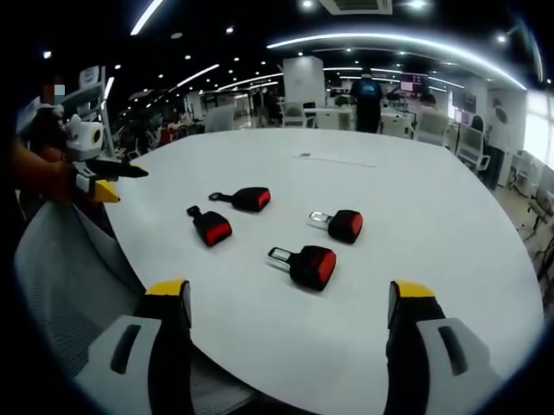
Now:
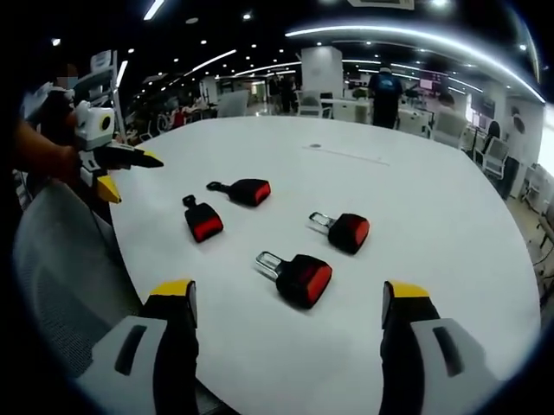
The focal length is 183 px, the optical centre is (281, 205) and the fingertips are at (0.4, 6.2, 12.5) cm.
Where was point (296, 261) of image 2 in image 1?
[304, 251]
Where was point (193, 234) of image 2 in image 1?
[204, 240]
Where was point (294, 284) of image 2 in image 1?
[307, 269]
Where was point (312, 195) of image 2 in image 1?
[307, 199]
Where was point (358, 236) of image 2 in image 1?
[354, 227]
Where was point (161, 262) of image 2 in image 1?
[174, 267]
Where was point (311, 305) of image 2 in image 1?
[322, 287]
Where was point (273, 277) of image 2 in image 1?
[285, 268]
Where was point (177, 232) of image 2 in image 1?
[186, 239]
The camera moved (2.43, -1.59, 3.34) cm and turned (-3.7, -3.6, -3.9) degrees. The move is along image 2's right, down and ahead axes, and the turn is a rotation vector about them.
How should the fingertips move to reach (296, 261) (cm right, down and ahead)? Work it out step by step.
Same point in image 1: (304, 251)
Lens distortion: small
Without the rotation = (304, 251) rotated by (3.7, 3.6, 3.9) degrees = (313, 241)
Parallax in y = 241 − 261 = -20 px
Pixels from centre = 241 − 205 = 36 px
Depth = (focal length × move down − pixels from centre × move ahead) ÷ parallax = (183 × (-1.59) − 36 × 3.34) ÷ (-20) = (-290.97 − 120.24) ÷ (-20) = -411.21 ÷ (-20) = 20.6 cm
Right of the camera ≈ 1.7 cm
Down from the camera ≈ 6.6 cm
From the fingertips = (right, down, depth) − fingertips = (1.7, 6.6, 20.6) − (0.4, 6.2, 12.5) = (1.3, 0.4, 8.1) cm
Would closing now pinch that exact spot? no
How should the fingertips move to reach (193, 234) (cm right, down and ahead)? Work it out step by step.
Same point in image 1: (204, 240)
Lens distortion: too large to triangulate
Estimated depth ≈ 26.4 cm
Right of the camera ≈ -14.0 cm
Down from the camera ≈ 4.7 cm
From the fingertips = (right, down, depth) − fingertips = (-14.0, 4.7, 26.4) − (0.4, 6.2, 12.5) = (-14.4, -1.5, 13.9) cm
Would closing now pinch that exact spot? no
